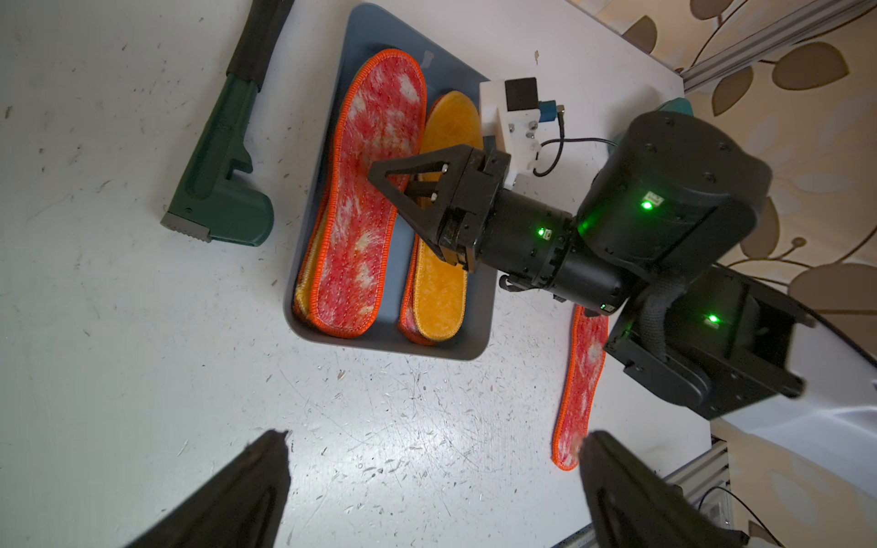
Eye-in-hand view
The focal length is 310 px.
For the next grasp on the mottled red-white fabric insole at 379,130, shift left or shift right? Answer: left
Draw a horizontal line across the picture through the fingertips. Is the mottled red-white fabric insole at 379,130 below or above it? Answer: above
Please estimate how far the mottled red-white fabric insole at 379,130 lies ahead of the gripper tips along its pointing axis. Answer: 23.1 cm
